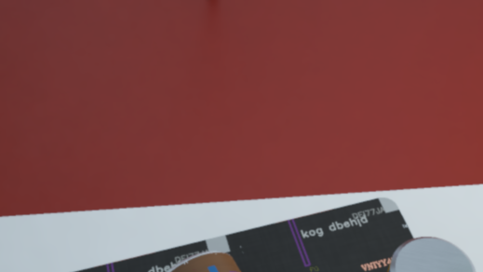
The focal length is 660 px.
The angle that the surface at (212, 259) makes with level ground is 25°.
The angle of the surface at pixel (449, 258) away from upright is 90°.
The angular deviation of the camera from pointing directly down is 41°.
